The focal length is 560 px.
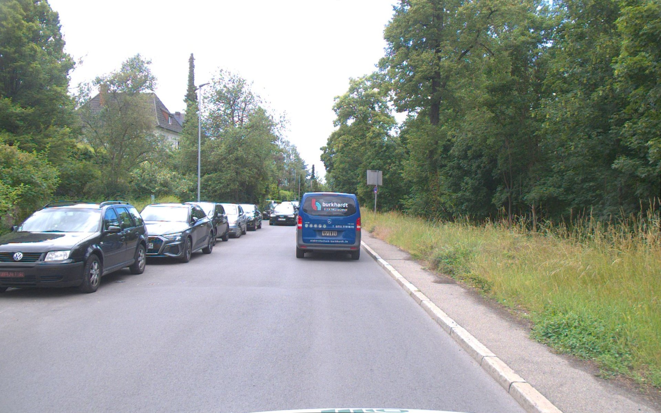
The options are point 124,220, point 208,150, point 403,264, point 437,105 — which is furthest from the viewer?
point 208,150

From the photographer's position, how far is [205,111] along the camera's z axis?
2155 inches

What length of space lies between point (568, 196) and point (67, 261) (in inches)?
989

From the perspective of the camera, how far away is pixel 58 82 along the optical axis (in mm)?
25880

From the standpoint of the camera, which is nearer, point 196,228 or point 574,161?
point 196,228

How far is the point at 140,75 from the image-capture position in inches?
1291

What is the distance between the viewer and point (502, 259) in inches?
401

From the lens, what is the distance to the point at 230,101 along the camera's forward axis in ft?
174

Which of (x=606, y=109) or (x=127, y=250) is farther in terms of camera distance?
(x=606, y=109)

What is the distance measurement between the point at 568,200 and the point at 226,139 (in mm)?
30716

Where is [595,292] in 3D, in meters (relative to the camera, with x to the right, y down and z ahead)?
(3.40, 1.12, 7.28)

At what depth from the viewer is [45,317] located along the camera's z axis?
294 inches

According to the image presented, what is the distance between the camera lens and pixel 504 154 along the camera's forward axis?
30231mm

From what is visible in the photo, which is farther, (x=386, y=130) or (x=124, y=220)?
(x=386, y=130)

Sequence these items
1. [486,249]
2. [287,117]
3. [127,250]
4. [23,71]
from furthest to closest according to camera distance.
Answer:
[287,117], [23,71], [486,249], [127,250]

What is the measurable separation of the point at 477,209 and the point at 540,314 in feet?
103

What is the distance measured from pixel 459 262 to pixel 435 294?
10.4 feet

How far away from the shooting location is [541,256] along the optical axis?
8.94 meters

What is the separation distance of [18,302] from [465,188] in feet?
108

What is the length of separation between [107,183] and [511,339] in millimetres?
30200

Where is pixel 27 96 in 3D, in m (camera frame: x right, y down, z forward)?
(-15.05, -4.95, 27.14)

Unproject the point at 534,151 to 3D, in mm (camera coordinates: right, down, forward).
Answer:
(10985, -2707, 30727)

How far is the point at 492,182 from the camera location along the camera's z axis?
40541 mm
